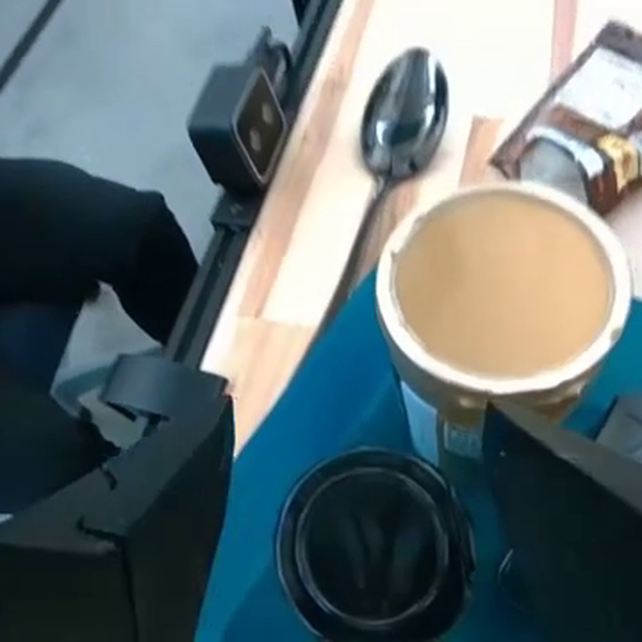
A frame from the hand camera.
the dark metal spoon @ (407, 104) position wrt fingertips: right: 1.6 inches / up: 2.2 inches / forward: 8.3 inches
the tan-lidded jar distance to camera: 5.4 inches
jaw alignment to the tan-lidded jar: right: 1.4 inches / up: 0.6 inches
